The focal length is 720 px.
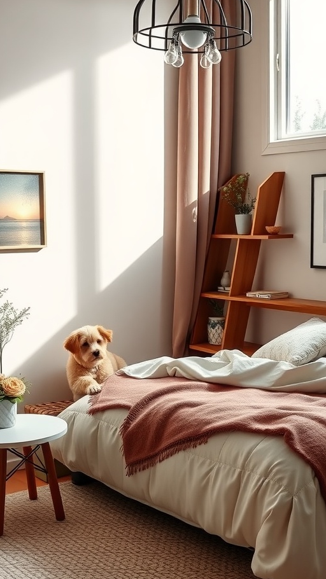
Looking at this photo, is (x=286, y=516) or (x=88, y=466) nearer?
(x=286, y=516)

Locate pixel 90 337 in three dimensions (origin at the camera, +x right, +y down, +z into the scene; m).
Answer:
(-0.37, 0.24, 3.66)

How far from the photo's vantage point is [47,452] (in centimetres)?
303

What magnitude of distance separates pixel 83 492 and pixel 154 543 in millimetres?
686

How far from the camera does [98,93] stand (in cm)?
406

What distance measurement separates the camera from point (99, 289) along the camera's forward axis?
13.6ft

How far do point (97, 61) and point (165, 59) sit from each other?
1772 mm

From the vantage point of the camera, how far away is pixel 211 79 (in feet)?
14.3

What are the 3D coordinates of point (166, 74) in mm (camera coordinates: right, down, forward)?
(21, -1305, 4364)

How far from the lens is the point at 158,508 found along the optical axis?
2.84 m

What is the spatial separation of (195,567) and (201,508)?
0.22 meters

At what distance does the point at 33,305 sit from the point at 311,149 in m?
1.78

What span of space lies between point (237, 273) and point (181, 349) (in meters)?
0.60

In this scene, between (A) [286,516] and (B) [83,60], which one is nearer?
(A) [286,516]

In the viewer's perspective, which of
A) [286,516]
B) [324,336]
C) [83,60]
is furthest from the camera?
[83,60]

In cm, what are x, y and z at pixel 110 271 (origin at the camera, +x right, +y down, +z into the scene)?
(-31, -11, 419)

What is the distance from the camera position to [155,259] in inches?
174

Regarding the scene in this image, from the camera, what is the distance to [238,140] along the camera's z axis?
4.57m

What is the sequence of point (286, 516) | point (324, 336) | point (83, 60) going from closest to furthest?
point (286, 516), point (324, 336), point (83, 60)

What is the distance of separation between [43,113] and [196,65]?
1.03m

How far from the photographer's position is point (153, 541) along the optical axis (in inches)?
111

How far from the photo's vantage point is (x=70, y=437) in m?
3.30

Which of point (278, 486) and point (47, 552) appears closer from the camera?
point (278, 486)
